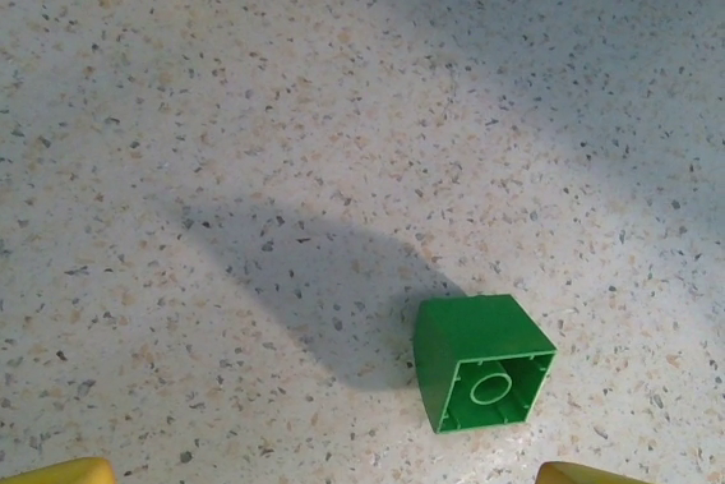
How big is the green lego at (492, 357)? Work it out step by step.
Physical size ≈ 4.2 cm
Endpoints: (416, 368), (555, 349)
Size in the image = √((555 − 416)² + (368 − 349)²) = 140 px
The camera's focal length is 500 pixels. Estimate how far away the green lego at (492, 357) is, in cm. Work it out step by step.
Depth = focal length × physical size ÷ size in the image = 500 × 4.2 ÷ 140 = 15.0 cm
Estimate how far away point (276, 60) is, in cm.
17.4
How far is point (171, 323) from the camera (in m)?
0.16
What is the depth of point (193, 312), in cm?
15.7
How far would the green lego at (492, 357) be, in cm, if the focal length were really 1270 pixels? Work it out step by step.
Depth = focal length × physical size ÷ size in the image = 1270 × 4.2 ÷ 140 = 38.1 cm
